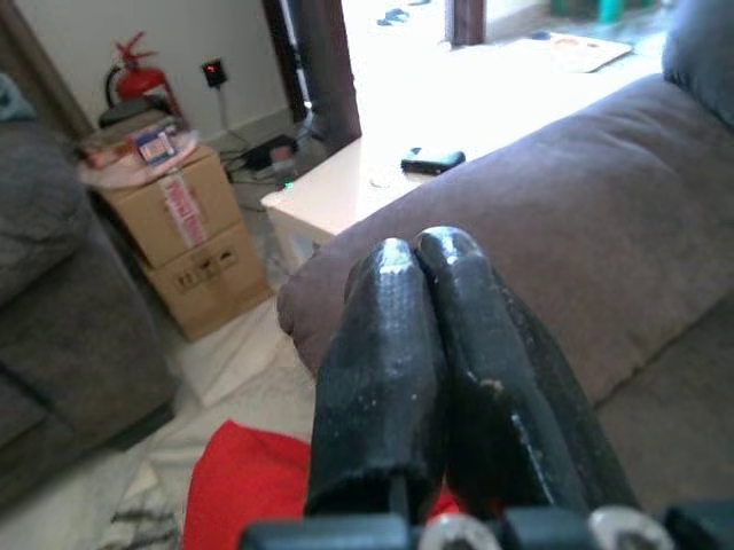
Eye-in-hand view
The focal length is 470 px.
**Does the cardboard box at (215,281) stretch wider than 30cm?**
No.

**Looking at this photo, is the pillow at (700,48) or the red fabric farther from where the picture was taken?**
The pillow.

